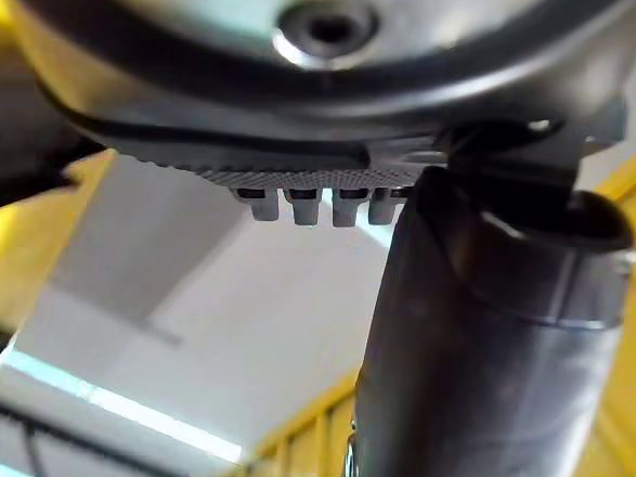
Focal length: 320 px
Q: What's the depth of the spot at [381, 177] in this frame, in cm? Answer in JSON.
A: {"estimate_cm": 8.3}
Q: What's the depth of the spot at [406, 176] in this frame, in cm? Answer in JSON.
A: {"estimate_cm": 8.3}
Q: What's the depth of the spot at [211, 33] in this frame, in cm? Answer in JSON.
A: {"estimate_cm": 4.3}
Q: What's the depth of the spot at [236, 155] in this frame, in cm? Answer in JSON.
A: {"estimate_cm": 6.1}
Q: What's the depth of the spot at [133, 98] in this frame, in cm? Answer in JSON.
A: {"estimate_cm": 5.0}
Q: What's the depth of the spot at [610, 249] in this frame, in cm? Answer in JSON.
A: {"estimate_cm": 4.4}
